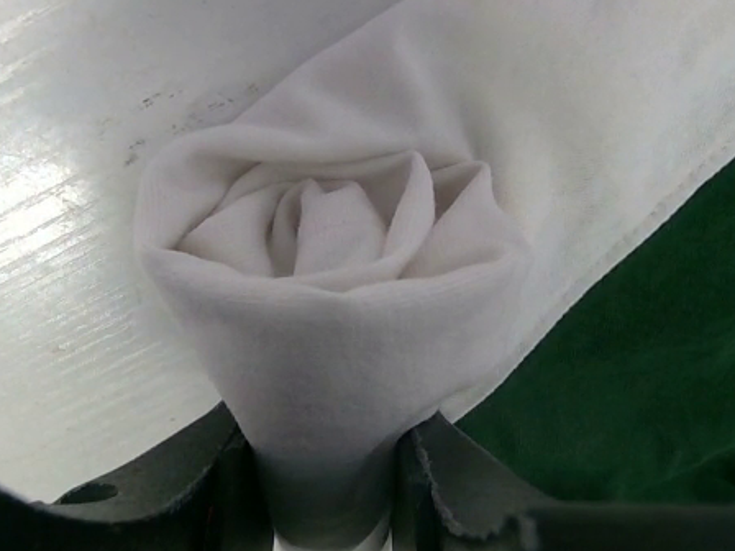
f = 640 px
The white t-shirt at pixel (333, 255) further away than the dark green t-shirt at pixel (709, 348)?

No.

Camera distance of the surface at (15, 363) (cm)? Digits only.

13.1

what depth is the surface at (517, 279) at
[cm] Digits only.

12.6

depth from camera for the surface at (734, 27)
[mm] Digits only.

126

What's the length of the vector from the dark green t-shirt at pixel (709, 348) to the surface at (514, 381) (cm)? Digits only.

5.7

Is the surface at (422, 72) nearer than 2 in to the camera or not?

No.

